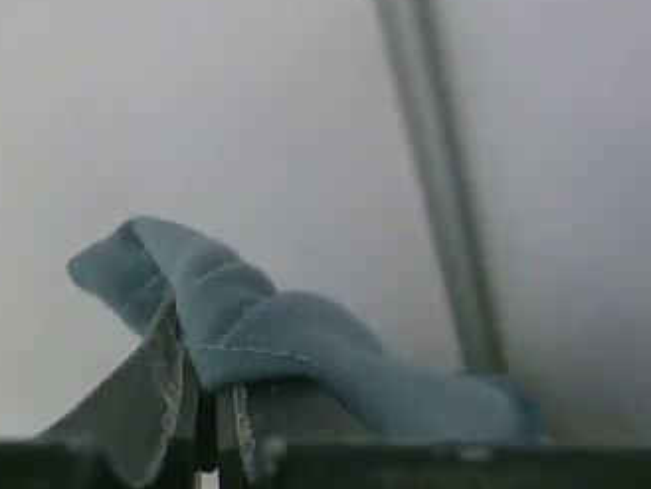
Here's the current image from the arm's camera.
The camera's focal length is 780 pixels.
A string stretched from the point at (497, 341) to the point at (406, 185) would measure 17 cm.
The vector from the point at (594, 189) to the point at (402, 331) has a length of 23 cm.
In camera coordinates, the point at (497, 341) has a depth of 62 cm.
